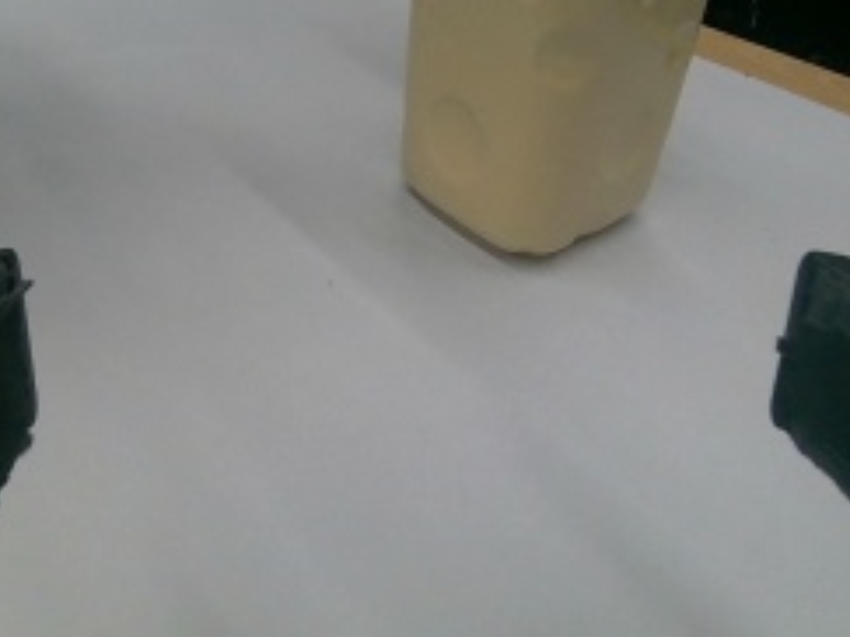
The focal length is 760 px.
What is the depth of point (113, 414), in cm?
22.6
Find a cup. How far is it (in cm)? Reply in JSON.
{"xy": [547, 96], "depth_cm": 24.0}
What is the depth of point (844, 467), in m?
0.076
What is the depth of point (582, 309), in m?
0.265
